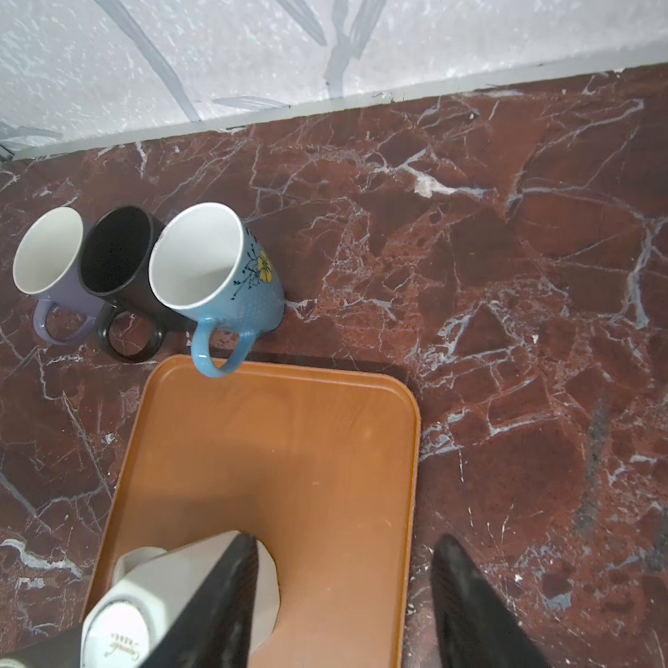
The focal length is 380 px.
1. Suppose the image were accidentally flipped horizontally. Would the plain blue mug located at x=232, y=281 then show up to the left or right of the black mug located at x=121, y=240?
left
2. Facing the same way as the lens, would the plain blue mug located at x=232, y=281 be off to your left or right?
left
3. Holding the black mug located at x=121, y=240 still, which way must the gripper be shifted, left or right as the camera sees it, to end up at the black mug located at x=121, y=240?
left
